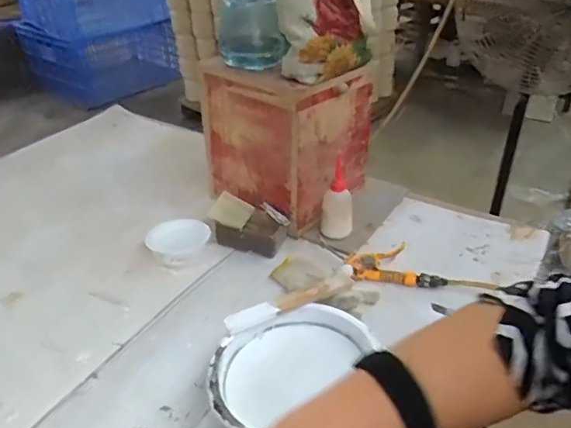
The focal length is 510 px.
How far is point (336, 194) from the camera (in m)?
0.978
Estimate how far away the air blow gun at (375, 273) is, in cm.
95.1
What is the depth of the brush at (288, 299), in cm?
74.6
